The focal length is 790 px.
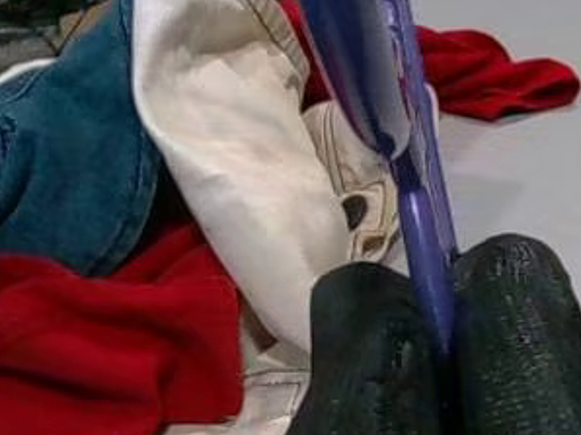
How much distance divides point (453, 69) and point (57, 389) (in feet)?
1.086

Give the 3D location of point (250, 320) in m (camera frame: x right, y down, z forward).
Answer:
(-0.012, 0.032, 0.243)

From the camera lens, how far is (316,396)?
2.68 inches

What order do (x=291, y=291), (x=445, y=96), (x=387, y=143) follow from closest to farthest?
1. (x=387, y=143)
2. (x=291, y=291)
3. (x=445, y=96)

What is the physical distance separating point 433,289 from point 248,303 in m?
0.162

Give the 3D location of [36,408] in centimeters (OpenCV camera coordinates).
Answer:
(-6.5, 4.9, 21.2)

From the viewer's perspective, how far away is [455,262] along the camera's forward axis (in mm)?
92

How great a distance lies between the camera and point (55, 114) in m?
0.288

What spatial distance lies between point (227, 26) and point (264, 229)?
0.369ft

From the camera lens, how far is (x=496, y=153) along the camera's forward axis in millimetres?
407

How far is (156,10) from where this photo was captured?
29.1cm

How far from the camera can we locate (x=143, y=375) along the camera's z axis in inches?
8.07

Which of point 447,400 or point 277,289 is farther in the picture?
point 277,289

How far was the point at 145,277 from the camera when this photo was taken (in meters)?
0.274

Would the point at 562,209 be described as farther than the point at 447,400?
Yes

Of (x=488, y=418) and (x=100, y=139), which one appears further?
(x=100, y=139)

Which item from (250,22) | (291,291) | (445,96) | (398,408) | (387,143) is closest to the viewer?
(398,408)

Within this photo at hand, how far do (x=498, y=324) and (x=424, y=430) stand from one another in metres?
0.015

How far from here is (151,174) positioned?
0.290 metres

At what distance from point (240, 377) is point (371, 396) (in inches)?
6.21

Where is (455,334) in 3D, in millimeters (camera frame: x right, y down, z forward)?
(17, 12, 78)

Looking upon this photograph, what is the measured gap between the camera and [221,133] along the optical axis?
26.0 centimetres

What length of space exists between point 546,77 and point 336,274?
410 mm
